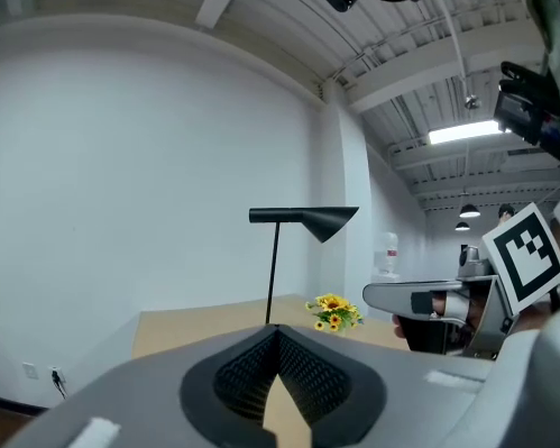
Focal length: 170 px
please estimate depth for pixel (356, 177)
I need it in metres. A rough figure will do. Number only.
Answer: 1.48
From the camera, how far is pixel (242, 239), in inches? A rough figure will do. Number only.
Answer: 39
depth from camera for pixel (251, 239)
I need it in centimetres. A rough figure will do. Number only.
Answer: 102
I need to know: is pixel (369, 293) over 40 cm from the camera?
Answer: no
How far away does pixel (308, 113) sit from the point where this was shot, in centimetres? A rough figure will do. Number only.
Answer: 155
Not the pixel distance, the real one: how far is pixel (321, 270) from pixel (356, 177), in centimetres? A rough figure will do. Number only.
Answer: 90
